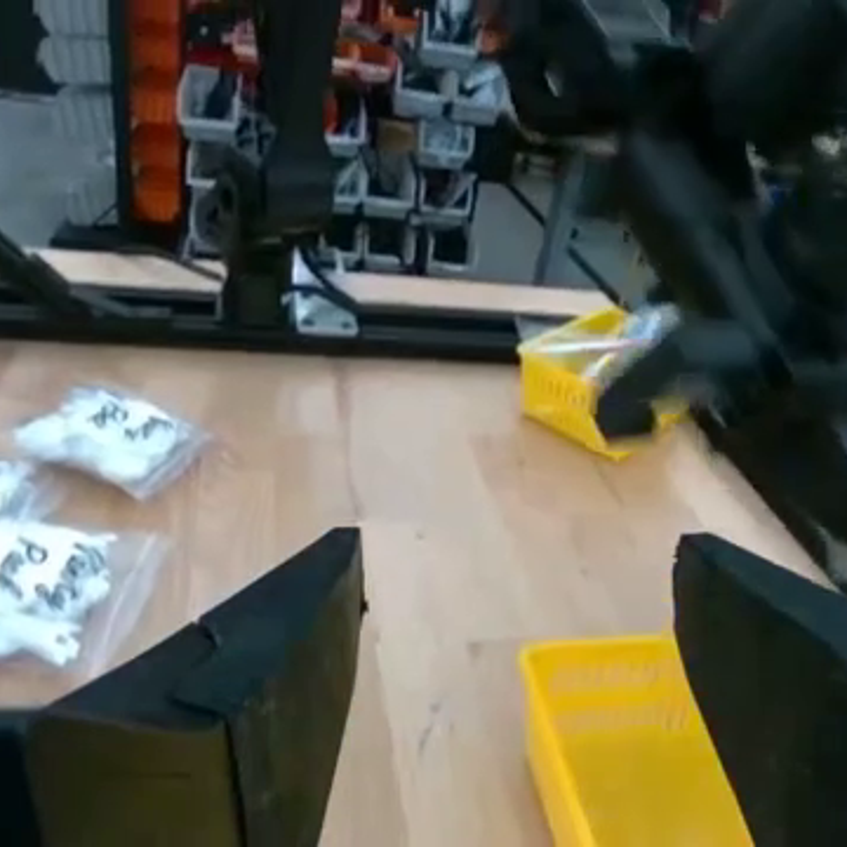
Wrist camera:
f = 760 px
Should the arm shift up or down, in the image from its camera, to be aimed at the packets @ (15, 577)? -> Pointing the TCP at the packets @ (15, 577) means moving it in the image down.
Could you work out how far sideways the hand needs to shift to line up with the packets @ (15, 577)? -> The horizontal offset in the image from the tool tip to the packets @ (15, 577) is 0.21 m left.
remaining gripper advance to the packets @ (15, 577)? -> The gripper's remaining advance to be level with the packets @ (15, 577) is 0.21 m.
